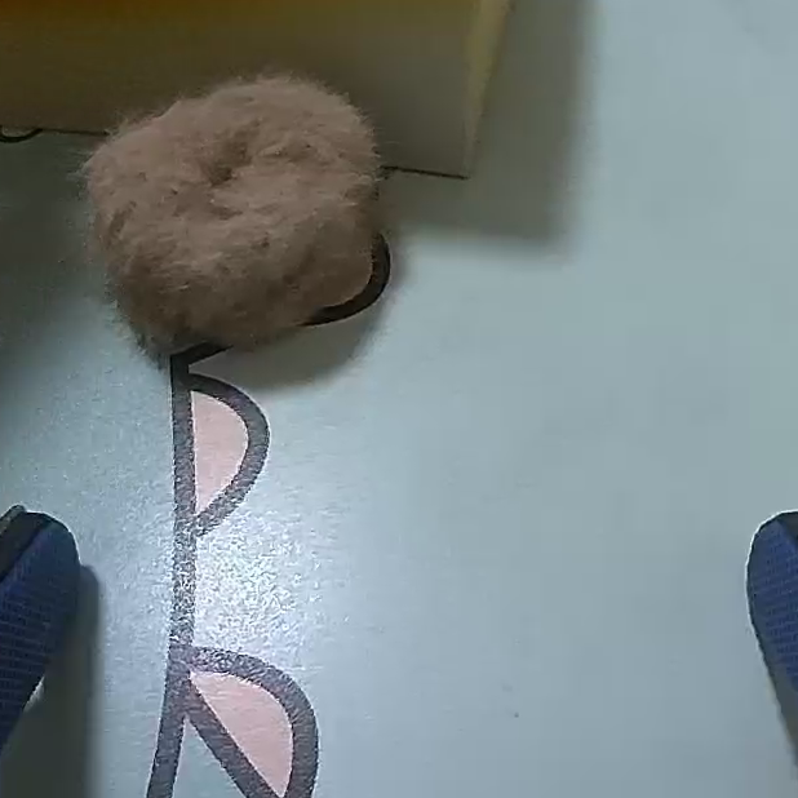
1. Would you need to subtract from the furry brown ball's x-coordinate to reach the centre's x?
no
2. If the photo were mistakenly rotated 180 degrees and then flipped top-to-bottom, which side of centre would the furry brown ball be on, right or left?
right
